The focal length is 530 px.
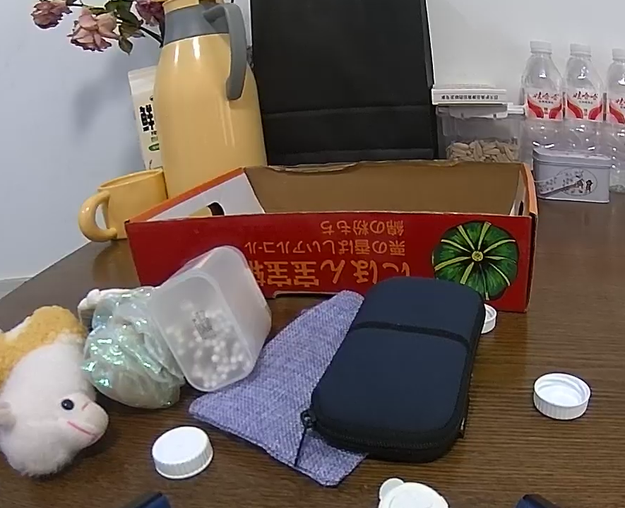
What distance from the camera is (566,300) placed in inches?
14.14

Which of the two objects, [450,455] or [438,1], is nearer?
[450,455]

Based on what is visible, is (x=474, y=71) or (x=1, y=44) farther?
(x=1, y=44)

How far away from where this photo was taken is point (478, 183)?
542mm

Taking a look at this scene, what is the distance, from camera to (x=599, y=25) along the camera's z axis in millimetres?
675

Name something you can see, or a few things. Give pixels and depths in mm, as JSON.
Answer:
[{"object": "lilac pouch", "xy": [287, 390], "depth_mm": 262}, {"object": "red cardboard box", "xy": [335, 249], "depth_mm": 377}, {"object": "black paper bag", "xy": [344, 68], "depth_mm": 717}, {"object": "navy zip case", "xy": [399, 376], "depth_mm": 237}]

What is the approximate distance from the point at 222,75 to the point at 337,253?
1.197ft

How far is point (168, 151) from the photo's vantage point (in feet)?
2.205

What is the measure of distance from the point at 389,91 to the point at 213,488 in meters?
0.608

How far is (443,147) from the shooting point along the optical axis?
721 mm

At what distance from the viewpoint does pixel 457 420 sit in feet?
0.706

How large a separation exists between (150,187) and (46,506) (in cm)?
52.2

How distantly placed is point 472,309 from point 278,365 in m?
0.114

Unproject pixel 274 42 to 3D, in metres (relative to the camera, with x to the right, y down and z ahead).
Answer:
(-0.058, -0.317, 0.736)

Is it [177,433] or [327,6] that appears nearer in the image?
[177,433]

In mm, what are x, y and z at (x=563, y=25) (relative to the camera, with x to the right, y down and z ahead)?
(369, -376, 694)

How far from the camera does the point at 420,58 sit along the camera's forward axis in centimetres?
67.2

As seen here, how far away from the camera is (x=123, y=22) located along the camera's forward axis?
0.722 meters
